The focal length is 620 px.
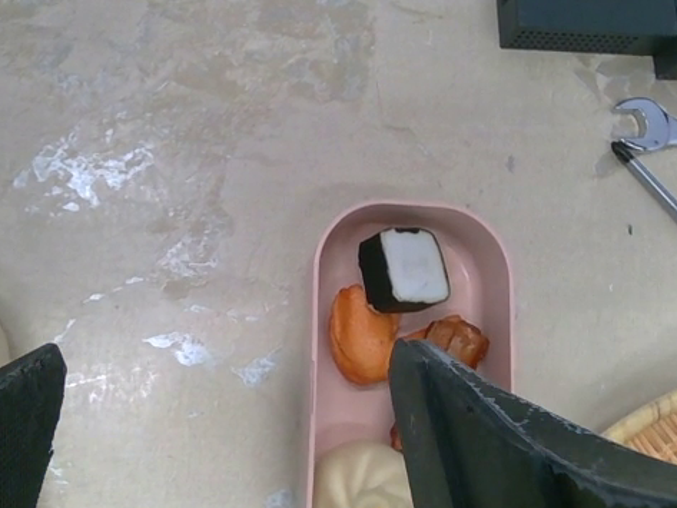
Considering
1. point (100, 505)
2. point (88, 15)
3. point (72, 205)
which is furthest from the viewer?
point (88, 15)

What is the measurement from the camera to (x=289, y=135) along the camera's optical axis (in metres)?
0.357

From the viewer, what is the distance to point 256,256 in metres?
0.341

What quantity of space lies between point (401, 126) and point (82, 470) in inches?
10.24

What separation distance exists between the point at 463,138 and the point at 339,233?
0.340 ft

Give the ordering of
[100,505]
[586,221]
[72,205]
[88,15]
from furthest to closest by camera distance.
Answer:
[586,221]
[88,15]
[72,205]
[100,505]

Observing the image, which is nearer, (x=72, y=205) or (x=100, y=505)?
(x=100, y=505)

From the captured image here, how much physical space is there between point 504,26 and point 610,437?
241mm

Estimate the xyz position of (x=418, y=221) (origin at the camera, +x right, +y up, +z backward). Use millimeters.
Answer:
(42, 18, -335)

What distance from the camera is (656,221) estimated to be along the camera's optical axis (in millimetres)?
387

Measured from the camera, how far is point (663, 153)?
0.397 metres

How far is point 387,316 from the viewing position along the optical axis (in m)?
0.325

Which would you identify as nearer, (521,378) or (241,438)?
(241,438)

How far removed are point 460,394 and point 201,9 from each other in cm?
31.9

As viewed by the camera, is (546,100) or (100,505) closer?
(100,505)

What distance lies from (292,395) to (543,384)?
140mm

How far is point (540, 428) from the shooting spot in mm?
97

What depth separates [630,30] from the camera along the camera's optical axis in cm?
38.0

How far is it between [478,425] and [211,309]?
0.801ft

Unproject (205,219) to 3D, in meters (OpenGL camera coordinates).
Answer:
(-0.075, 0.019, -0.339)

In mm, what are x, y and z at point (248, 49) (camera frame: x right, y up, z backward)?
(-54, 123, -363)

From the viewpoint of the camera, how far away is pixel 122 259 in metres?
0.327

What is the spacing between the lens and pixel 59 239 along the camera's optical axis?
0.323 metres
